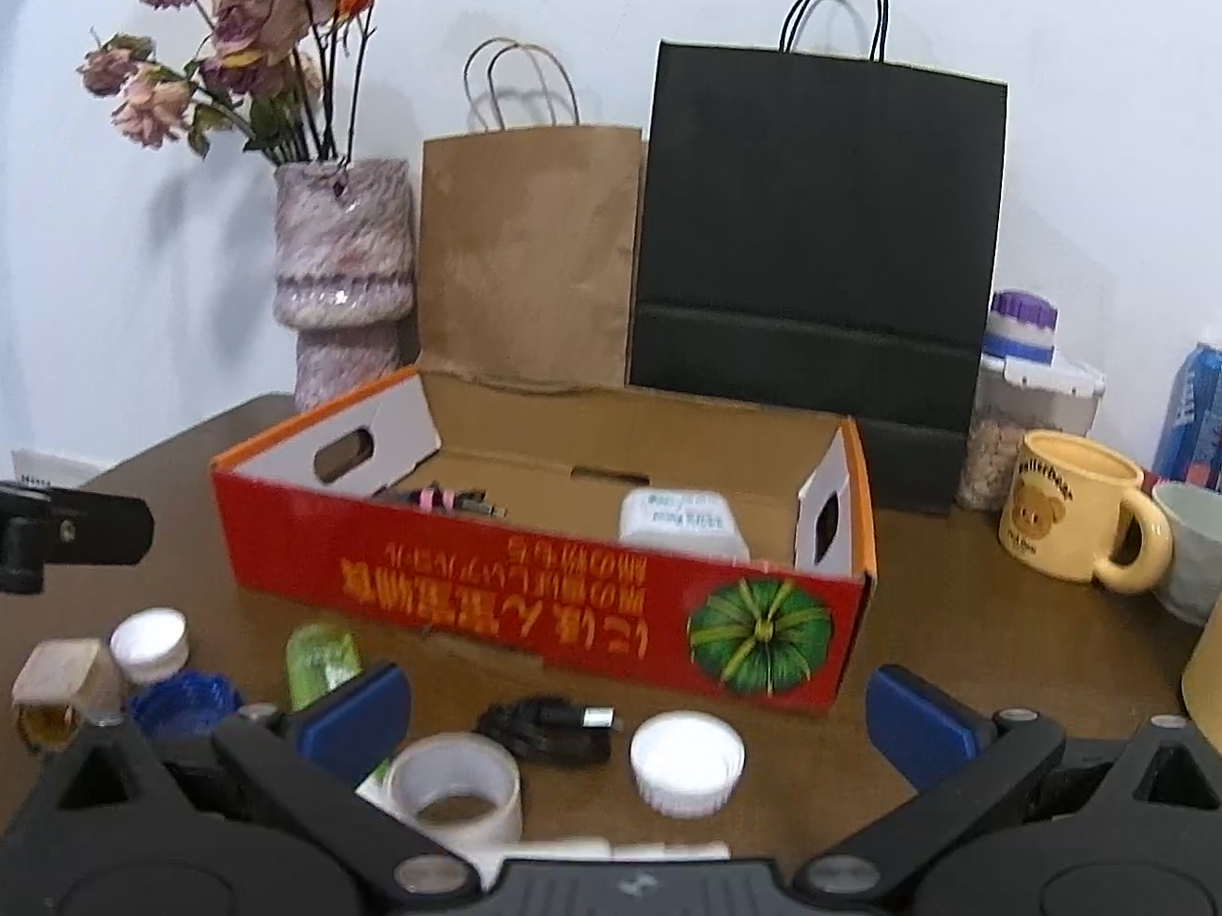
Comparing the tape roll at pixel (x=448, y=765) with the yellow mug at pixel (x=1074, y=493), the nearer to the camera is the tape roll.
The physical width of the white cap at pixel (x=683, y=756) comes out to 4.2 centimetres.
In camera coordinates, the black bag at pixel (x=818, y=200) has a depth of 44.7 centimetres.
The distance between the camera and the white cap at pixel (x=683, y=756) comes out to 24.8 centimetres.
